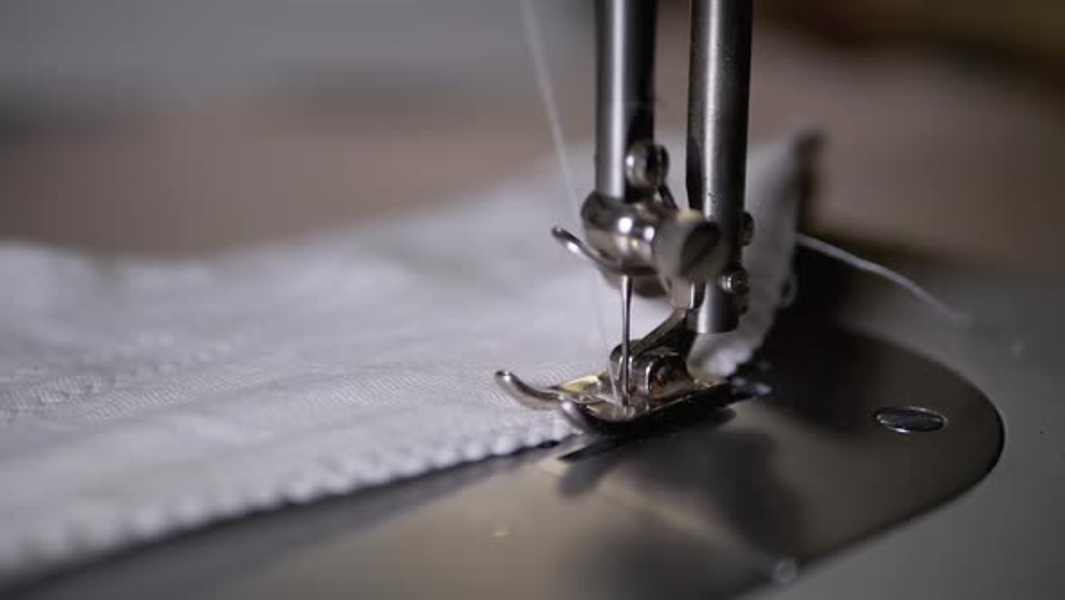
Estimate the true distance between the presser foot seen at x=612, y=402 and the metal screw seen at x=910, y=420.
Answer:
about 0.035 m
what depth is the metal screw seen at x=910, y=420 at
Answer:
about 0.203 m
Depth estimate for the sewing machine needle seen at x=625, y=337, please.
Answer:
about 0.199 m
